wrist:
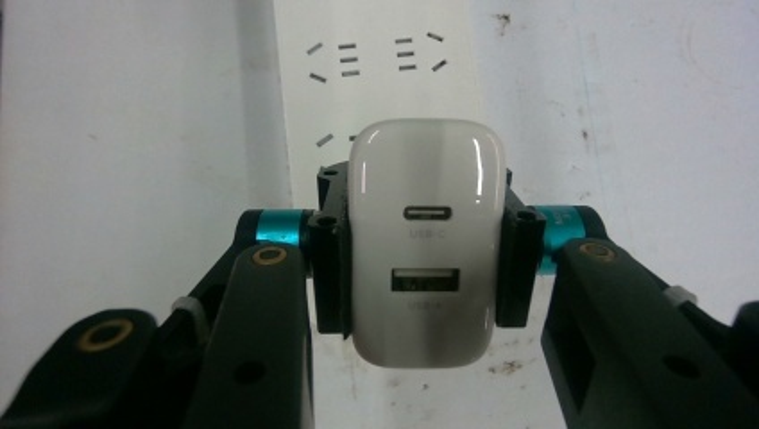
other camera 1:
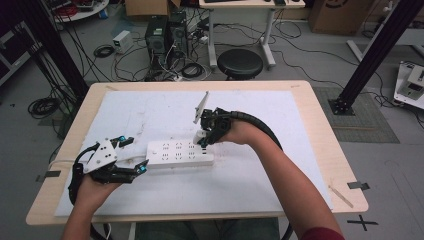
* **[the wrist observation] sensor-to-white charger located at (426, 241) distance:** 3 in
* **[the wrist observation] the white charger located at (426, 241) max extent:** 2 in
